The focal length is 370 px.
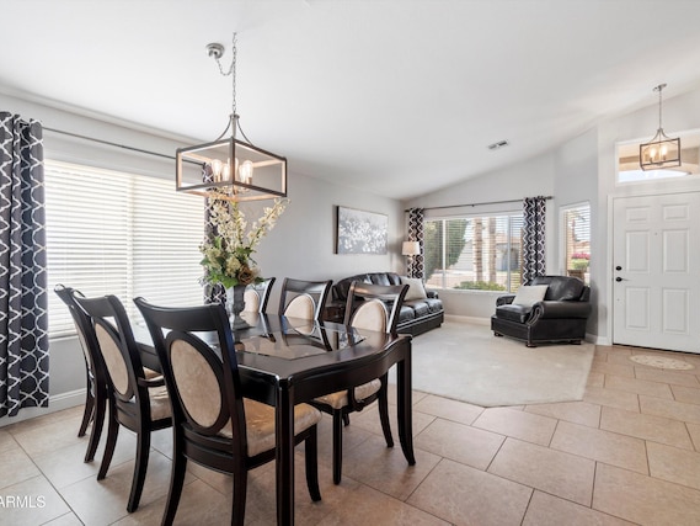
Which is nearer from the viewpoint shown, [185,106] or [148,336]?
[148,336]

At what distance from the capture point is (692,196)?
4.47 metres

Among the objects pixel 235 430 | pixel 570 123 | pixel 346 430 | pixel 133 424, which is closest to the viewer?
pixel 235 430

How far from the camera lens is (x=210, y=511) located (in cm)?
177

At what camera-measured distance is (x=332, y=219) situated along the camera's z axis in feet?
19.0

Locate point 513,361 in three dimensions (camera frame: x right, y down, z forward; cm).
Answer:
(186, 112, 422)

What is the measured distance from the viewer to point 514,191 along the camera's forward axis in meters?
6.42

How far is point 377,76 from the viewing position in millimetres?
3081

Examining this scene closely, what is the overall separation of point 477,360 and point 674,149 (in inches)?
128

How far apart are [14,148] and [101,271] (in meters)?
1.09

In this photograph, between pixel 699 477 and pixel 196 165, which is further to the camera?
pixel 196 165

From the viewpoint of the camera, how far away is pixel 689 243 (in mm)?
4507

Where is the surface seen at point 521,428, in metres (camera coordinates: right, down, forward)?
(1.20, 1.16, 2.61)

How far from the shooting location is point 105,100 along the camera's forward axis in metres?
2.87

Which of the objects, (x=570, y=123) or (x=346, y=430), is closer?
(x=346, y=430)

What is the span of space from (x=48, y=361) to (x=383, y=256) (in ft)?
17.3

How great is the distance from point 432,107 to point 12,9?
3218 mm

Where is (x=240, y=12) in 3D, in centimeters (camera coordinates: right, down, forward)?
(-63, -144, 214)

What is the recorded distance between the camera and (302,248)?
5189 millimetres

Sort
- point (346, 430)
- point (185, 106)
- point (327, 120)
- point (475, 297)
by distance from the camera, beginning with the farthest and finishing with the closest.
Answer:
1. point (475, 297)
2. point (327, 120)
3. point (185, 106)
4. point (346, 430)

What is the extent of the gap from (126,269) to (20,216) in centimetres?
90

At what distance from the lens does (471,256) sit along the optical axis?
23.0 ft

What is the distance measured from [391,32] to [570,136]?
4151mm
